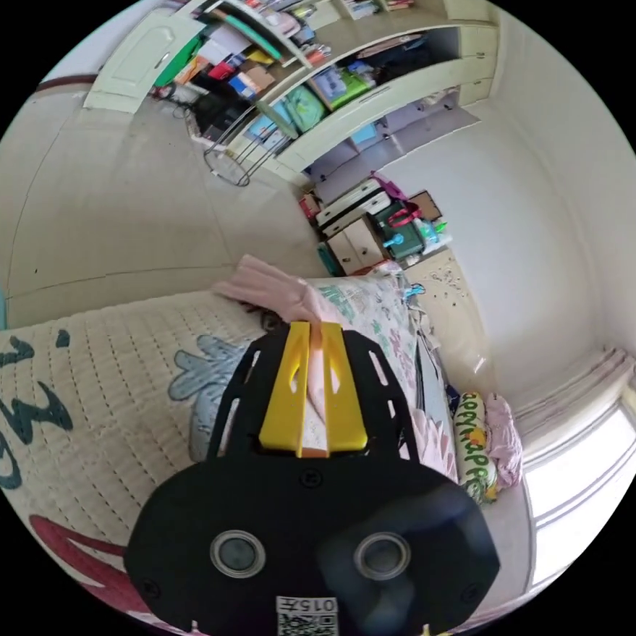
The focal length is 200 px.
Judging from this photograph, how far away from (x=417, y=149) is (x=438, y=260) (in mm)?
1935

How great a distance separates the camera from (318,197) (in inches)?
125.81

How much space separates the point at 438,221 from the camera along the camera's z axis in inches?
96.71

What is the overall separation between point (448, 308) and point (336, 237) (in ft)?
6.256

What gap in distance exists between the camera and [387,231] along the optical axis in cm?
245.5

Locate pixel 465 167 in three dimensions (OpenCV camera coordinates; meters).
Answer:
(2.361, -2.400, 2.181)

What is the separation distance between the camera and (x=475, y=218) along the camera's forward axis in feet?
7.561

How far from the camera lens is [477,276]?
2433mm

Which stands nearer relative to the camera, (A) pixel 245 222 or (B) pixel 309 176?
(A) pixel 245 222

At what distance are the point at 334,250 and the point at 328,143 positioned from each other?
1.784 m

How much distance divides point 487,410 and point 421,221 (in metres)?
2.695

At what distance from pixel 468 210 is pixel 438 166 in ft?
2.869

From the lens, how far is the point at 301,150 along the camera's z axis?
2.384m

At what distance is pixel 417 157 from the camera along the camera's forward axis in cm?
245.1

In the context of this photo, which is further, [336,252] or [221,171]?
[336,252]

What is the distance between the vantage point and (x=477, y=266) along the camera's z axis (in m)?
2.413

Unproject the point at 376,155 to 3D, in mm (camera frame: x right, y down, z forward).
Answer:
(1016, -2793, 2767)

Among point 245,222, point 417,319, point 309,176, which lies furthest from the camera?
point 309,176

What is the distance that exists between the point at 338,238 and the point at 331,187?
1.480m

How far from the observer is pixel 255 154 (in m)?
2.112

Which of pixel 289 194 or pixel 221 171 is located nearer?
pixel 221 171

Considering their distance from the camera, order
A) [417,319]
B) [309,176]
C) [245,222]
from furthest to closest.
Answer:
1. [309,176]
2. [417,319]
3. [245,222]

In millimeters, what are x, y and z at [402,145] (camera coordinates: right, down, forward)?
(1435, -2905, 2519)
